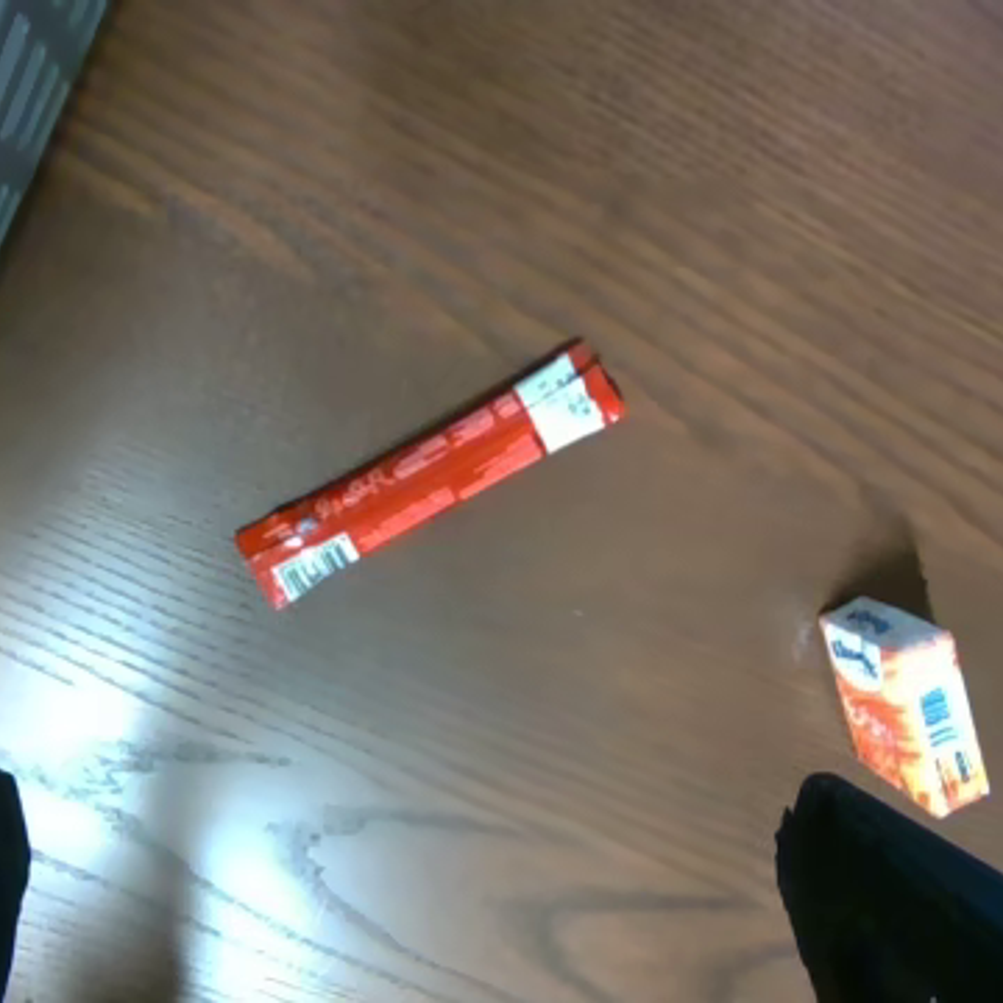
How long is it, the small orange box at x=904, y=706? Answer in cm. Approximately 8.8cm
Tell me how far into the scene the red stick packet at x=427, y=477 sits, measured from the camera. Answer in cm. Approximately 35.0cm
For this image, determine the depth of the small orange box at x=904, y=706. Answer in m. Approximately 0.345m
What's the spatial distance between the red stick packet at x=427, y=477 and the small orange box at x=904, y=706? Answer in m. Approximately 0.203m
